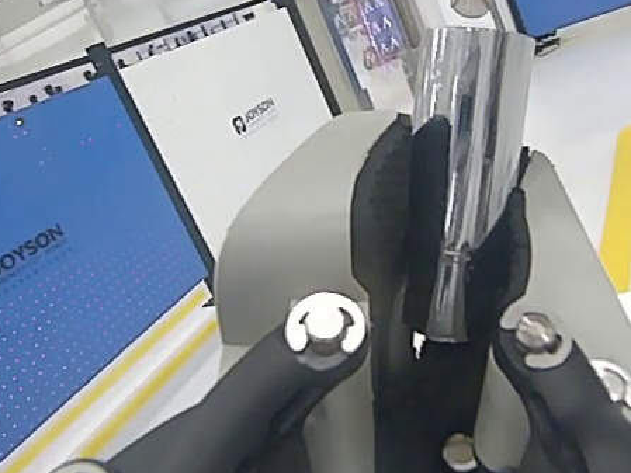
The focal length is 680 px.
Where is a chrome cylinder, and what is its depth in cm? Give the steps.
Position in the image: (475, 70)
Edges: (440, 340), (480, 28)
Size in the image = sqrt((480 - 440)^2 + (340 - 28)^2) = 315 px
Actual size: about 4.9 cm
Distance from the camera = focal length * actual size / size in the image = 680 * 4.9 / 315 = 10.6 cm
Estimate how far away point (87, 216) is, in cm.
248.6
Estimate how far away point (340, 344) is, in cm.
8.0
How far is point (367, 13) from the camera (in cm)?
508.1
